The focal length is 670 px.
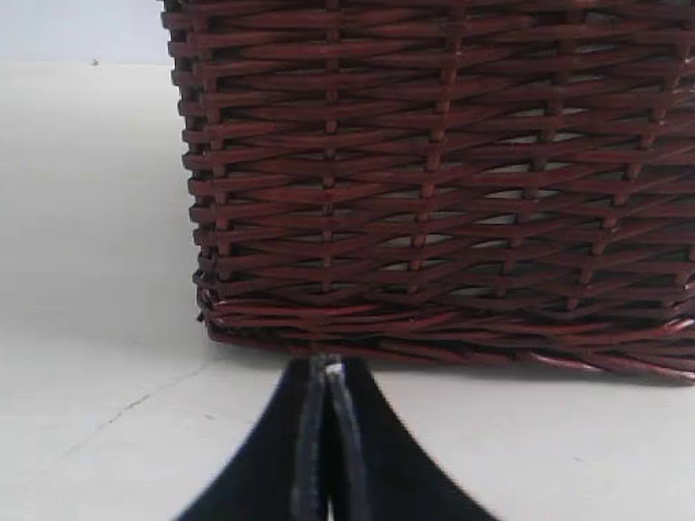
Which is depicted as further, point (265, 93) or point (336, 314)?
point (336, 314)

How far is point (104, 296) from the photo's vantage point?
38.7cm

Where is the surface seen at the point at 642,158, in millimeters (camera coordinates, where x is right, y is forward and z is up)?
(118, 275, 41)

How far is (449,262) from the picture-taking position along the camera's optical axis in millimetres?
311

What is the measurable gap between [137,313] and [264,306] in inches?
3.64

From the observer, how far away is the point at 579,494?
0.990 ft

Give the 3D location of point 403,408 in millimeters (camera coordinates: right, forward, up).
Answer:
(27, 333, -72)

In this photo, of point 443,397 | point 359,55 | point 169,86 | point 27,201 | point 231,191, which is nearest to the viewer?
point 359,55

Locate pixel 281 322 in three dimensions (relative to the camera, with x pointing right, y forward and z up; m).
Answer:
(-0.032, 0.330, -0.030)

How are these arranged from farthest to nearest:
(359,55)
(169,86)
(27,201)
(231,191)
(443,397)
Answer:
(169,86), (27,201), (443,397), (231,191), (359,55)

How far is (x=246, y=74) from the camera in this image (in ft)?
0.861

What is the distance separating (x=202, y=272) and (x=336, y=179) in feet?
0.294

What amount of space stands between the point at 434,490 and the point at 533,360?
276mm

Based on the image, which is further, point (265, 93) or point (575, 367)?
point (575, 367)

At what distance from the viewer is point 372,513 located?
0.236 ft

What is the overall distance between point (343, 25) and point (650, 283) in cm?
18.3

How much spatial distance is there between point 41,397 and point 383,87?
0.728 ft

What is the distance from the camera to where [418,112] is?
267 mm

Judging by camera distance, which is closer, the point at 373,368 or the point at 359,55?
the point at 359,55

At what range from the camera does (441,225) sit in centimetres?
29.7

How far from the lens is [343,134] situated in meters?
0.273

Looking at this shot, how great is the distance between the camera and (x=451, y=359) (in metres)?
0.342

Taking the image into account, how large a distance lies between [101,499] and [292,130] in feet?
0.578
